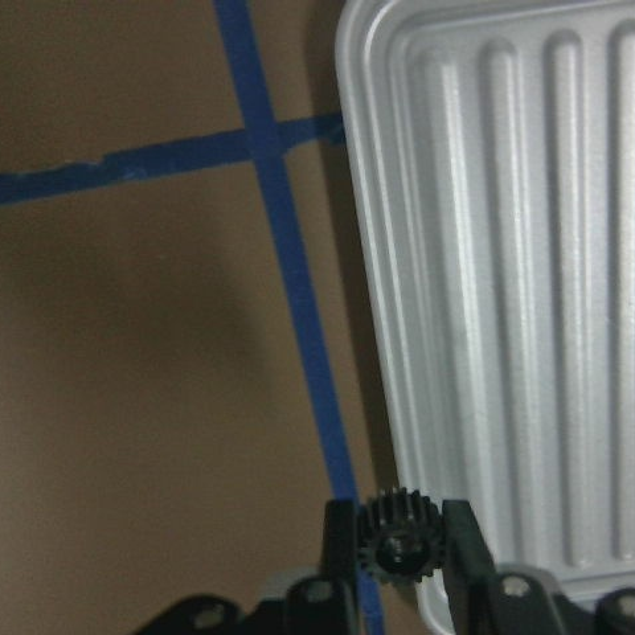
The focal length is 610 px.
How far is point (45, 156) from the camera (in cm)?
19.1
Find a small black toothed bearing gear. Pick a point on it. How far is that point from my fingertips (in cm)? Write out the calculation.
Where the fingertips would meet: at (399, 543), depth ≈ 16.0 cm
Small black toothed bearing gear: at (401, 528), depth ≈ 14.4 cm
Ahead = object depth - fingertip depth = 14.4 - 16.0 = -1.6 cm
Right of the fingertips ≈ -0.1 cm
Down from the fingertips ≈ -0.9 cm
Straight-line distance = √(ahead² + right² + down²) = √((-1.6)² + (-0.1)² + (-0.9)²) = 1.8 cm
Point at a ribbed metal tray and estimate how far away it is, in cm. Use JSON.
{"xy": [560, 159], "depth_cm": 19.5}
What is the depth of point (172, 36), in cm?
18.0
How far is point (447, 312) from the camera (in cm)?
21.2
